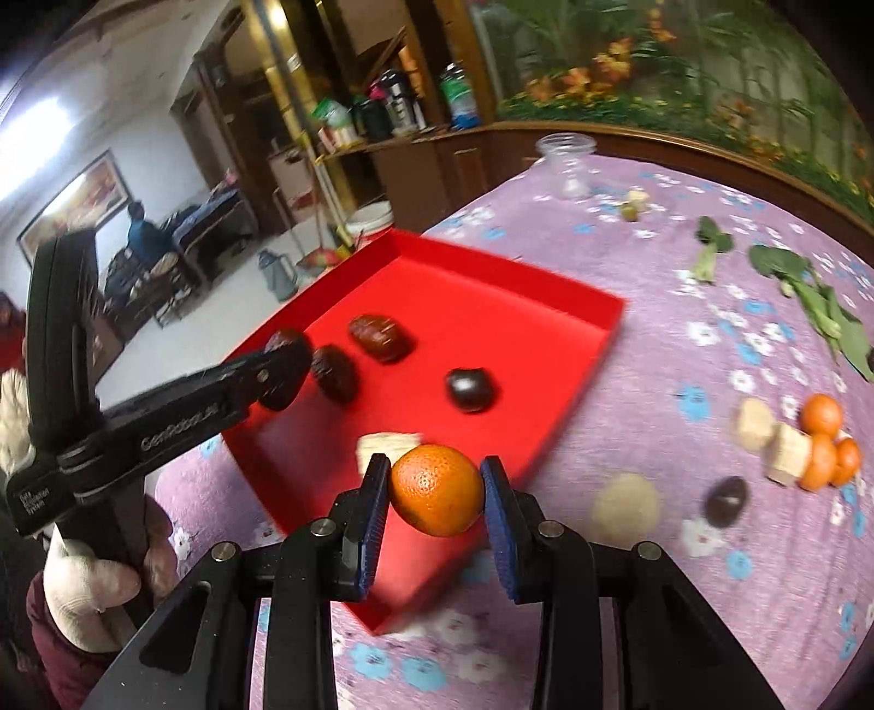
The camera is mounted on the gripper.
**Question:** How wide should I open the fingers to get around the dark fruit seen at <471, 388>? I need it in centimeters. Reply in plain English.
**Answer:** The dark fruit seen at <471, 388> measures 2.7 cm across.

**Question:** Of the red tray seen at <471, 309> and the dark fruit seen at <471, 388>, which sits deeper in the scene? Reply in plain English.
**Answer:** Between the red tray seen at <471, 309> and the dark fruit seen at <471, 388>, the greater distance from the camera belongs to the red tray.

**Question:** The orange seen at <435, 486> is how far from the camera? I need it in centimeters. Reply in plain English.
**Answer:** The estimated depth of the orange seen at <435, 486> from the camera is 10.3 cm.

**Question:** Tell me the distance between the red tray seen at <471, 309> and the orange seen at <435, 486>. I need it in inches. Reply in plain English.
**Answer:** The vector from the red tray seen at <471, 309> to the orange seen at <435, 486> has a length of 7.1 in.

